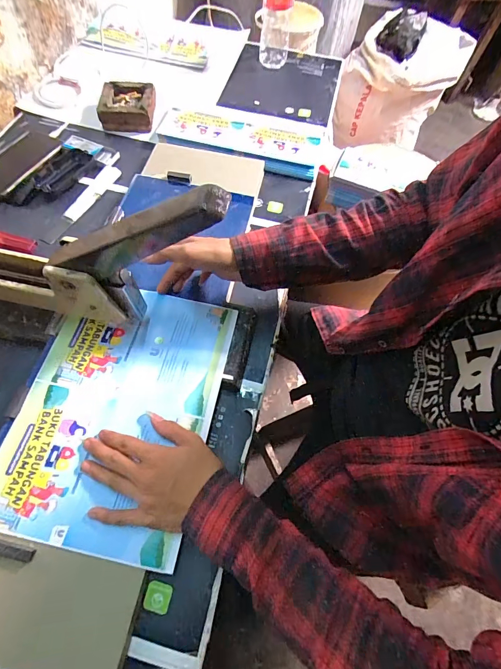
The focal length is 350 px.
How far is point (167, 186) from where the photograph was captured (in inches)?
22.39

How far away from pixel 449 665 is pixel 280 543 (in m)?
0.14

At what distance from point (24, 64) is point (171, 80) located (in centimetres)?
30.0

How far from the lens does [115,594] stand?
1.156ft

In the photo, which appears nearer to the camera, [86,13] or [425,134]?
[86,13]

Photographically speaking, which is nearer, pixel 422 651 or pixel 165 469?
pixel 422 651

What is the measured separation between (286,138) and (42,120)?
0.48m

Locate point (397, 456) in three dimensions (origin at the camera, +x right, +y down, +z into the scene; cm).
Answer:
(16.4, 13.5, 39.8)

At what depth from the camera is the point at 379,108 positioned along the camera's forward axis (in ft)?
4.60

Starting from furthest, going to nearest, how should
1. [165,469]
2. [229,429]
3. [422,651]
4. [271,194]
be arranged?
[271,194], [229,429], [165,469], [422,651]

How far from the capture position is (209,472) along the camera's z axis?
1.193 feet

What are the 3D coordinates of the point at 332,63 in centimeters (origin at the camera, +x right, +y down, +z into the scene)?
(20.3, -67.4, 81.7)

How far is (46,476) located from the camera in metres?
0.38

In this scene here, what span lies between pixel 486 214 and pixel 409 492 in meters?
0.26

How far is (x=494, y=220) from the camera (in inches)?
10.82

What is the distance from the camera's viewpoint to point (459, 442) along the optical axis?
1.059 ft

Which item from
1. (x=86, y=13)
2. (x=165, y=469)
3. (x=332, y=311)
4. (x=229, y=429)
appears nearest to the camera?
(x=165, y=469)

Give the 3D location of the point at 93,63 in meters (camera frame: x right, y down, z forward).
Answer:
(-0.359, -0.621, 0.744)

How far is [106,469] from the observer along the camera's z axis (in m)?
0.38

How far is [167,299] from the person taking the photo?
1.570ft

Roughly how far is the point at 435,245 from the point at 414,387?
0.17 meters

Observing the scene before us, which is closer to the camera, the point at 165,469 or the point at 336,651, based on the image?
the point at 336,651
